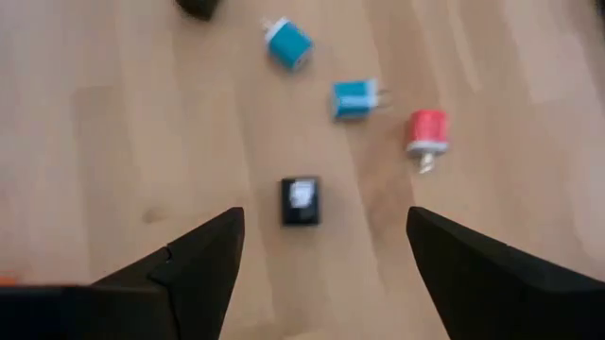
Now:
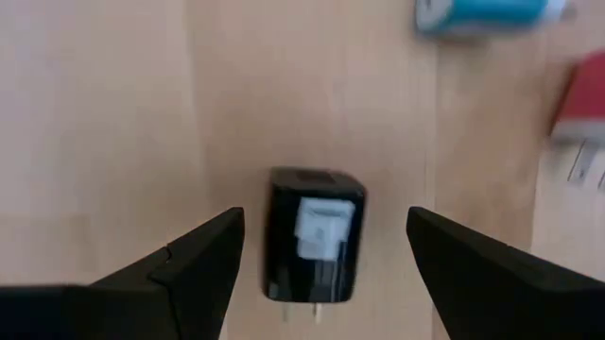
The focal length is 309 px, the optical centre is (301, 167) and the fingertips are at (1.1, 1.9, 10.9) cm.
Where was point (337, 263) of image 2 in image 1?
[310, 208]
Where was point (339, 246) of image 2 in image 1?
[310, 199]
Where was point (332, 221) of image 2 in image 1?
[306, 189]
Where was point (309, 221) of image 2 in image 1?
[295, 191]
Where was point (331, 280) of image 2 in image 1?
[309, 213]
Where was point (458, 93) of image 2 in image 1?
[358, 142]
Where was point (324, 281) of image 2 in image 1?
[305, 216]
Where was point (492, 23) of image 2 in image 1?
[355, 112]
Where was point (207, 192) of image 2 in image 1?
[252, 194]
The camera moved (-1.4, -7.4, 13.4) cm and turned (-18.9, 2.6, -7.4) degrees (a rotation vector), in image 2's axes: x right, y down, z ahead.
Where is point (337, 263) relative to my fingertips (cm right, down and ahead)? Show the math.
Same point in image 1: (310, 208)
Lens distortion: small
Corrected for the turn = (310, 208) rotated by (18.9, -2.6, 7.4) degrees = (297, 105)
Parallax in y = 105 - 263 = -158 px
Pixels from centre = 105 - 167 = -62 px
Depth = (focal length × move down - pixels from centre × move ahead) / parallax = (309 × (-7.4) - (-62) × 13.4) / (-158) = (-2286.6 - (-830.8)) / (-158) = -1455.8 / (-158) = 9.2 cm
Right of the camera = (x - centre x) × depth / focal length = (337 - 301) × 9.2 / 309 = 1.1 cm
Down from the camera = (y - centre y) × depth / focal length = (263 - 167) × 9.2 / 309 = 2.9 cm
From the fingertips = (right, down, depth) - fingertips = (1.1, 2.9, 9.2) - (1.1, 1.9, 10.9) = (0.0, 1.0, -1.7) cm
Is that point where the fingertips would close? yes
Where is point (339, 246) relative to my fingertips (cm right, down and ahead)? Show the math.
Same point in image 1: (310, 199)
Lens distortion: small
Corrected for the turn = (310, 199) rotated by (18.9, -2.6, 7.4) degrees = (298, 96)
Parallax in y = 96 - 246 = -150 px
Pixels from centre = 96 - 167 = -71 px
Depth = (focal length × move down - pixels from centre × move ahead) / parallax = (309 × (-7.4) - (-71) × 13.4) / (-150) = (-2286.6 - (-951.4)) / (-150) = -1335.2 / (-150) = 8.9 cm
Right of the camera = (x - centre x) × depth / focal length = (339 - 301) × 8.9 / 309 = 1.1 cm
Down from the camera = (y - centre y) × depth / focal length = (246 - 167) × 8.9 / 309 = 2.3 cm
From the fingertips = (right, down, depth) - fingertips = (1.1, 2.3, 8.9) - (1.1, 1.9, 10.9) = (0.0, 0.4, -2.0) cm
Is that point where the fingertips would close? yes
